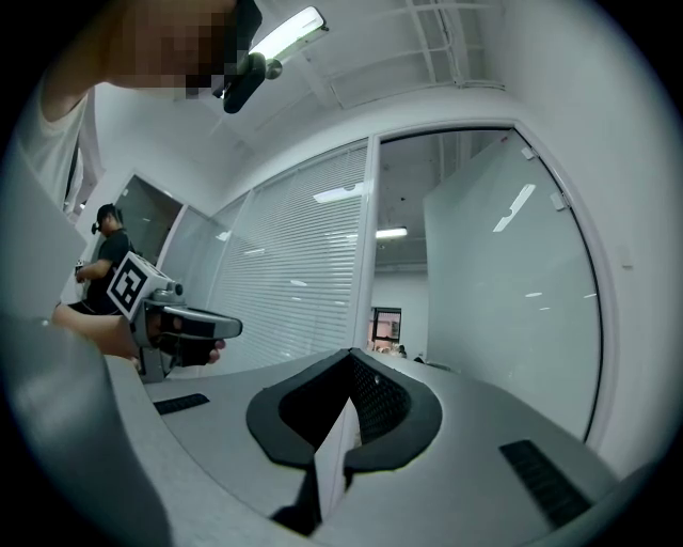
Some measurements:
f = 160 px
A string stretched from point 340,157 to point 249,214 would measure 82.4 centimetres.
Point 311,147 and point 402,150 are 134.7 centimetres apart.
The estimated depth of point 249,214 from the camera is 113.9 centimetres.
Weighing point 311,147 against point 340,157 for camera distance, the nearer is point 340,157.
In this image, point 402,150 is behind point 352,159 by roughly 93.4 centimetres.
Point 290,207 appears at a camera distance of 88.2 centimetres.
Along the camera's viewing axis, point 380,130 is 77.0 centimetres out.
